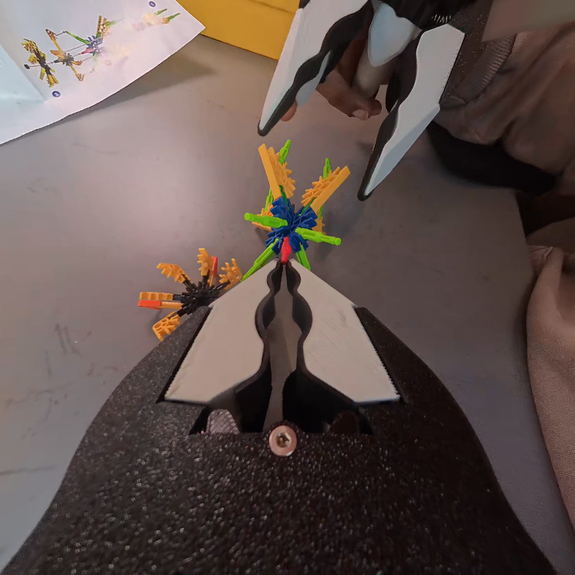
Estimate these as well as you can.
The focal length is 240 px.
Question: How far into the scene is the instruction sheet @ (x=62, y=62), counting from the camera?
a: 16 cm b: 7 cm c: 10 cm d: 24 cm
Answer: d

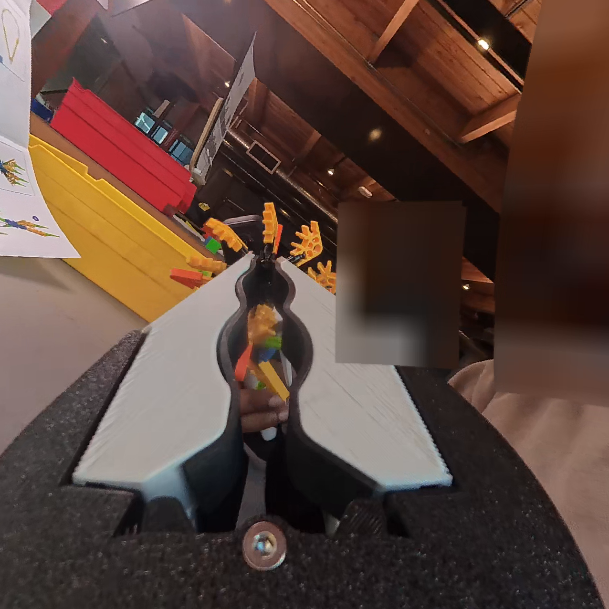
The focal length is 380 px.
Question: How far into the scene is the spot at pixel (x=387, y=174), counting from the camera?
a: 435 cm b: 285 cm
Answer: a

